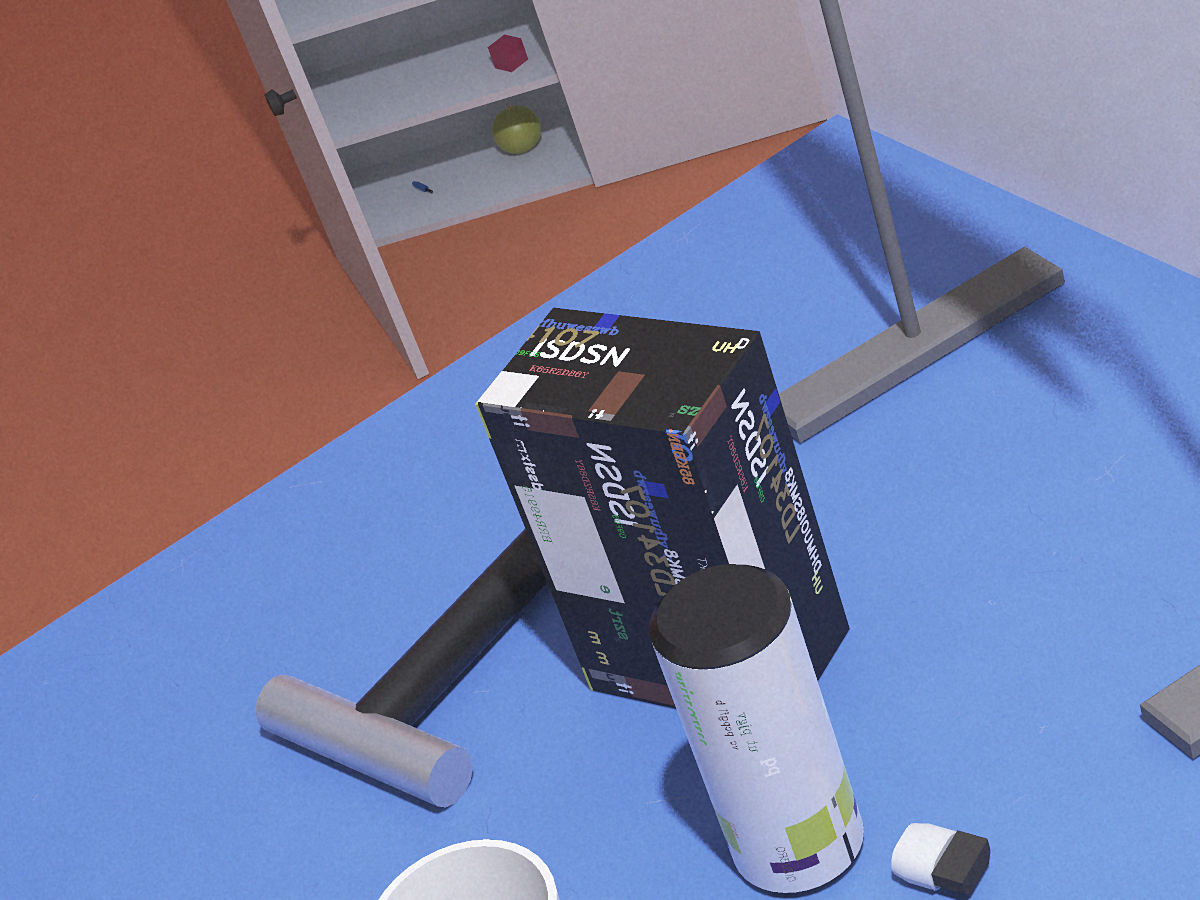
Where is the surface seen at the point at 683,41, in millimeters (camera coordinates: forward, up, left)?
(2698, 464, -95)

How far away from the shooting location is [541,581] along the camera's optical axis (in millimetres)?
1093

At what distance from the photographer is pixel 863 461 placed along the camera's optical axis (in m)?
1.111

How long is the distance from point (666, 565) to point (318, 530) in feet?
0.952

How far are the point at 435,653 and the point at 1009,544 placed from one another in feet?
0.846

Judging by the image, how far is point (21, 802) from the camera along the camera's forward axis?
109.4 cm

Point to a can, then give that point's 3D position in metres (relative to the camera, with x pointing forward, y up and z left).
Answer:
(758, 726), at (0.861, -0.100, -0.058)

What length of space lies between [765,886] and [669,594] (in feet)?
0.431

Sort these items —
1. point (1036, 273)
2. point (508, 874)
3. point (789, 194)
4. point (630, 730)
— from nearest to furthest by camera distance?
1. point (508, 874)
2. point (630, 730)
3. point (1036, 273)
4. point (789, 194)

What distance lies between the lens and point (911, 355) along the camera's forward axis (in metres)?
1.143

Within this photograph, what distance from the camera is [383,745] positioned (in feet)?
3.335

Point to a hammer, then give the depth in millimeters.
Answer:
(409, 690), 1045 millimeters

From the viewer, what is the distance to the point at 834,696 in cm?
99.9

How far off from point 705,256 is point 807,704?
0.453 m

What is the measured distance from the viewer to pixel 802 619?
0.988 metres

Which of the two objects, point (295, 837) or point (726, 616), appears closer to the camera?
point (726, 616)

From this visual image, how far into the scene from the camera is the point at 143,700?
1.126m

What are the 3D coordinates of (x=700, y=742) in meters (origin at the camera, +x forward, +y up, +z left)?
(0.877, -0.108, -0.037)

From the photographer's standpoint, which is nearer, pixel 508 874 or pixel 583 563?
pixel 508 874
